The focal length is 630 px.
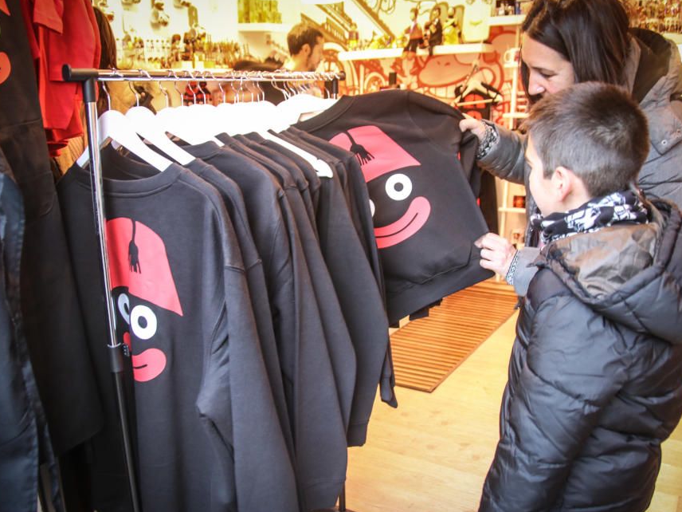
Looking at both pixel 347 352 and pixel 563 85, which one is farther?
pixel 563 85

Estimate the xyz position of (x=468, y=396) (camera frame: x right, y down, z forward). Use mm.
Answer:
(652, 717, 3223)

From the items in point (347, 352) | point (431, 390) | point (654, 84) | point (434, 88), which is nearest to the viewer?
point (347, 352)

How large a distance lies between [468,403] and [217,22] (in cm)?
304

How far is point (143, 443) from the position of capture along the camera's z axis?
1.32 meters

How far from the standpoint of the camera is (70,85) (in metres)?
1.69

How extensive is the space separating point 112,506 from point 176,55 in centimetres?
323

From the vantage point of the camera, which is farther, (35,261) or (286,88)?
(286,88)

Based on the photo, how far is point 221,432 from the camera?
1199mm

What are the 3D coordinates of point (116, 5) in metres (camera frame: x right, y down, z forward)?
(-1.28, -1.43, 3.64)

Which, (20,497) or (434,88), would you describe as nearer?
(20,497)

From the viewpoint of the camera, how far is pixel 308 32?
12.8 ft

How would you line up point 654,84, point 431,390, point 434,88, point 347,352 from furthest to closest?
1. point 434,88
2. point 431,390
3. point 654,84
4. point 347,352

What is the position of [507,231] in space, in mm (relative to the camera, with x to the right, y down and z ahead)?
(1394, -204, 5303)

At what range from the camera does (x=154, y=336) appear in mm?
1284

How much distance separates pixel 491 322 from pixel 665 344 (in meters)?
3.02

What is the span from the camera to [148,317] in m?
1.29

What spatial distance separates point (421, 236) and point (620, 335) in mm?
600

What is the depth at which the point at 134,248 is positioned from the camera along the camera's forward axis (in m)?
1.29

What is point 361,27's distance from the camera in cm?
551

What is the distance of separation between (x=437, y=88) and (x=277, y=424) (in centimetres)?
460

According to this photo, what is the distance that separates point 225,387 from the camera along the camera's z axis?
118 cm

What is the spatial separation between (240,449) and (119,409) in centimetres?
28
